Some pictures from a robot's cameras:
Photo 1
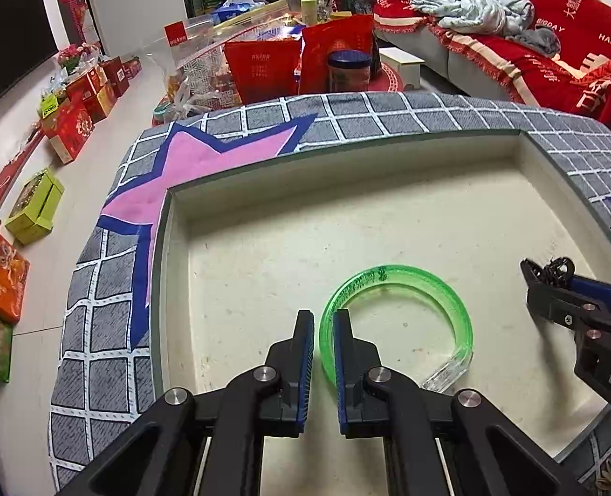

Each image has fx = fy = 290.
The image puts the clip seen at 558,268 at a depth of 118 millimetres.
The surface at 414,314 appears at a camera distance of 141 millimetres.
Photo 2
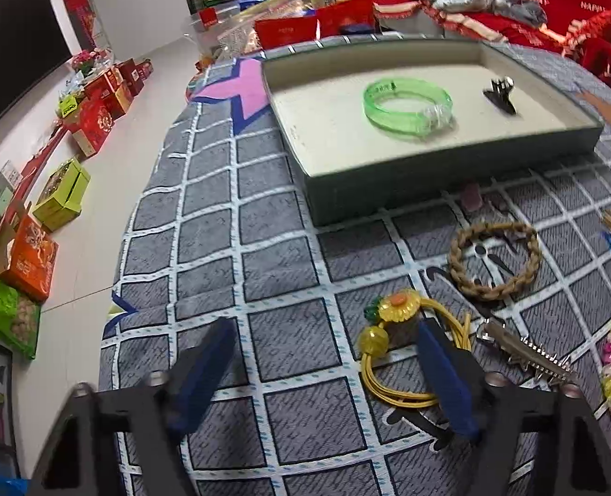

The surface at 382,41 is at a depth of 254 millimetres.
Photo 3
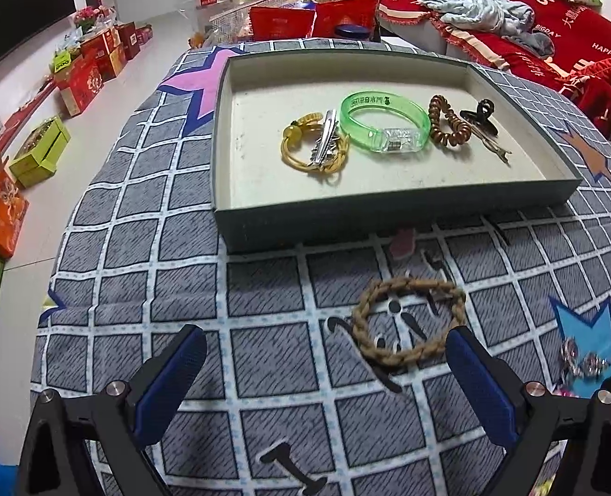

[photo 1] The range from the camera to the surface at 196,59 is 499 millimetres.
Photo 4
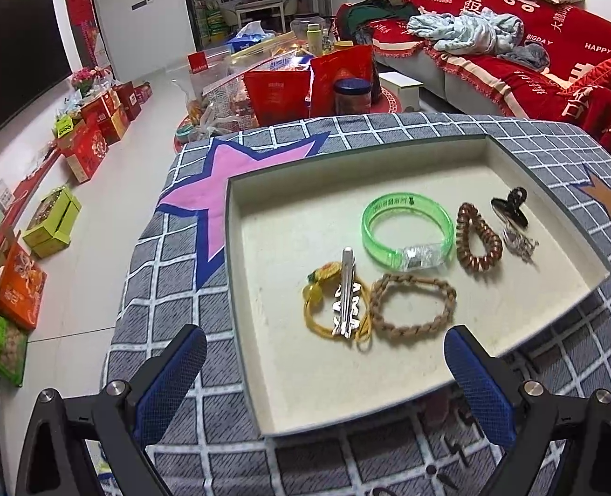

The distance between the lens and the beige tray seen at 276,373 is 168 millimetres.
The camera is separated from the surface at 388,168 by 270 millimetres.
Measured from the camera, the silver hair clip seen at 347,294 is 188 millimetres away.
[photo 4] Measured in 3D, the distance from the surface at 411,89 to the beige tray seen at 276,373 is 1720 millimetres.
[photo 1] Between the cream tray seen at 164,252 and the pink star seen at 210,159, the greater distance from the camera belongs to the pink star.
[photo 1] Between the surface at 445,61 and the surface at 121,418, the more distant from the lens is the surface at 445,61.
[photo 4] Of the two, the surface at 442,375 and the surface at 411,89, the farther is the surface at 411,89.
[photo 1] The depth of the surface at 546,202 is 178 millimetres.
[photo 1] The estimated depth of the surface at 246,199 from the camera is 181 millimetres.
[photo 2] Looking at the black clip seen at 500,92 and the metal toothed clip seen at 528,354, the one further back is the black clip.
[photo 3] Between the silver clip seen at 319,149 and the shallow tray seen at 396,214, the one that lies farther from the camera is the silver clip.
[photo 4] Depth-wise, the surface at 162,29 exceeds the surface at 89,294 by 2025 millimetres.
